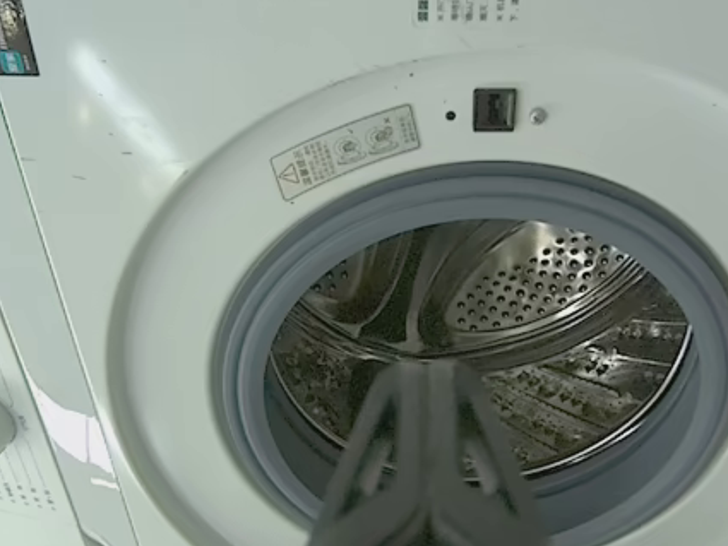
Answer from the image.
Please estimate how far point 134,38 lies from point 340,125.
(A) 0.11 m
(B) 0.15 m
A
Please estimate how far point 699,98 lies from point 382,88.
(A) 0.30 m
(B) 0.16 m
B
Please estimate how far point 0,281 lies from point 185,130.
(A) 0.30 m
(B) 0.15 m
B
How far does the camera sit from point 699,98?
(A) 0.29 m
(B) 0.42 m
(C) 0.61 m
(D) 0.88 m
B
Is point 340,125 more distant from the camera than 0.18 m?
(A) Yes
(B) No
A
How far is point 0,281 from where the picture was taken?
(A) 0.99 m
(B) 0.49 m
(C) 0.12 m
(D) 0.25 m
B
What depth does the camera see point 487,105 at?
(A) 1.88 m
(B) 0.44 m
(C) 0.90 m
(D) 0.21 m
B
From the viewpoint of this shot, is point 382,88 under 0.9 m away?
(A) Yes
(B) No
A
